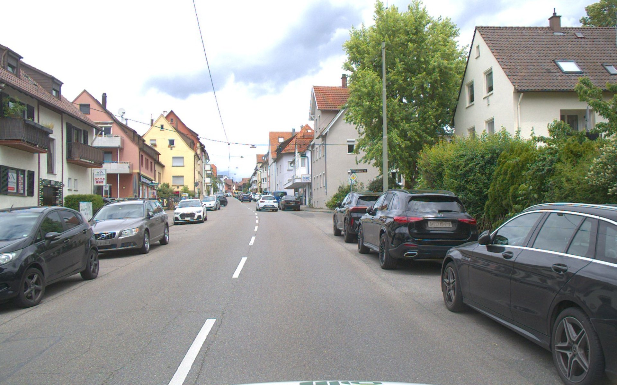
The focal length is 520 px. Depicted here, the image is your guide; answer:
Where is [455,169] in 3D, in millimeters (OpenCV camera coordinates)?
(5069, -680, 18557)

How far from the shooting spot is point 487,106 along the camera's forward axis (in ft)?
100

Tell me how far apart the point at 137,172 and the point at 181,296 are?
54.8 metres

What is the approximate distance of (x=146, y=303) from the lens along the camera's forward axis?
720cm

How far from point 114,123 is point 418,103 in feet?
126

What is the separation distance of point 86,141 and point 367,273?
97.9 ft

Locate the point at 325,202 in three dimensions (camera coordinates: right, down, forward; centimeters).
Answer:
(122, 124, 5182)

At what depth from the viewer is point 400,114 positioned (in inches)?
1359

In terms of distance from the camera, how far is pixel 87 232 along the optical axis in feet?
32.8

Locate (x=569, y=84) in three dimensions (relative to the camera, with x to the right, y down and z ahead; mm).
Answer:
(13467, -5293, 27313)

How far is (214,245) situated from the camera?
50.8 feet

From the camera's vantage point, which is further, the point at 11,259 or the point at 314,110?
the point at 314,110

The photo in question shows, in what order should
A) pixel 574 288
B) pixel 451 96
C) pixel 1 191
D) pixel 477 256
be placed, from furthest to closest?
pixel 451 96 > pixel 1 191 > pixel 477 256 > pixel 574 288

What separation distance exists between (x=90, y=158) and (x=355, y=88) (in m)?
17.5

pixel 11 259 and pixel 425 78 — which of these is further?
pixel 425 78

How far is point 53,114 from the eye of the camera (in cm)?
2972

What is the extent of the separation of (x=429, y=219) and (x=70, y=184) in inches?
1102

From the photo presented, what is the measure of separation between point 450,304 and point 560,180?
6.38m

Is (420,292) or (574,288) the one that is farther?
(420,292)

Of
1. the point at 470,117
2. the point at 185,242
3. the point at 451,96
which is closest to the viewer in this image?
the point at 185,242

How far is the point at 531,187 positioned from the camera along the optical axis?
43.3 feet

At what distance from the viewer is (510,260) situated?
5.41 metres

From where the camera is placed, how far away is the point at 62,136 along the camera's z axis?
101 feet
